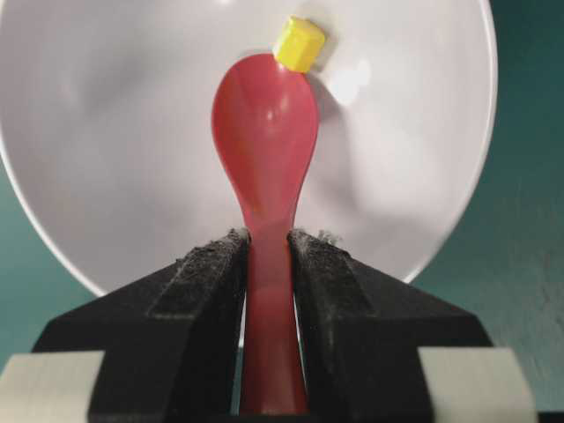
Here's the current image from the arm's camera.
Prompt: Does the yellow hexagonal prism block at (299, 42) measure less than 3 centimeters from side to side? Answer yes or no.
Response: yes

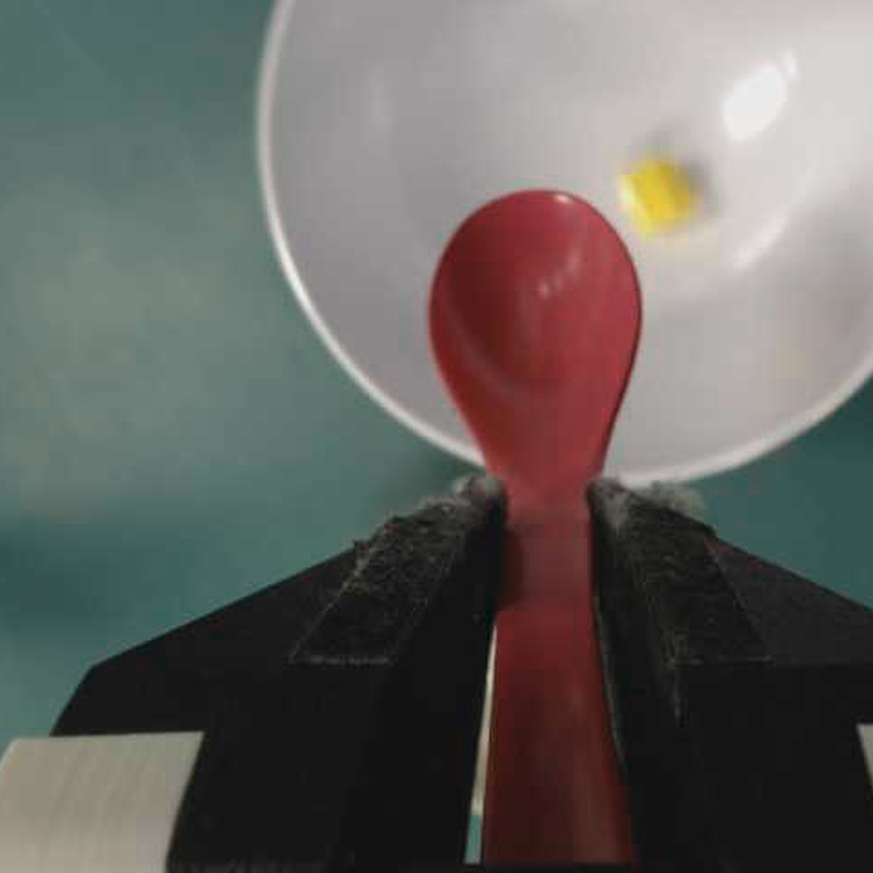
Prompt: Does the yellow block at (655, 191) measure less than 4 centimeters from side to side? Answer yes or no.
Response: yes

